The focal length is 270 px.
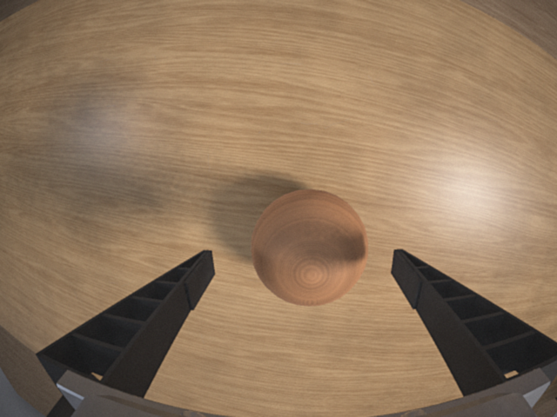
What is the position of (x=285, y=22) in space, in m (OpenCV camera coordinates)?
(0.002, -0.126, 0.149)

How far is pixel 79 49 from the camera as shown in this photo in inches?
6.40

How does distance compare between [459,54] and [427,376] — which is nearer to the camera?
[459,54]

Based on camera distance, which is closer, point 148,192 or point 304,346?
point 148,192

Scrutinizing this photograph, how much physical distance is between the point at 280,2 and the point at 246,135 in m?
0.099

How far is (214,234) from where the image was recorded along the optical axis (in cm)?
19.0

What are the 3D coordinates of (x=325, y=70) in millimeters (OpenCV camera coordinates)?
(29, -90, 156)

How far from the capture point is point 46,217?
8.06 inches

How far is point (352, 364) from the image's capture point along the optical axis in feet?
0.691

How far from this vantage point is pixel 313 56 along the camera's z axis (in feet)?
0.505

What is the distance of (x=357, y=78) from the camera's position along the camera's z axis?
0.509 ft

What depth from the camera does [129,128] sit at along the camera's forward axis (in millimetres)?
176

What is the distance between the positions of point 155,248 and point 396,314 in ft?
0.671

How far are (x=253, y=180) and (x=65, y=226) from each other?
0.650ft

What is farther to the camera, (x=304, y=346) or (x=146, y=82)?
(x=304, y=346)

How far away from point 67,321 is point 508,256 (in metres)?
0.486

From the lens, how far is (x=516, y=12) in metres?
0.692
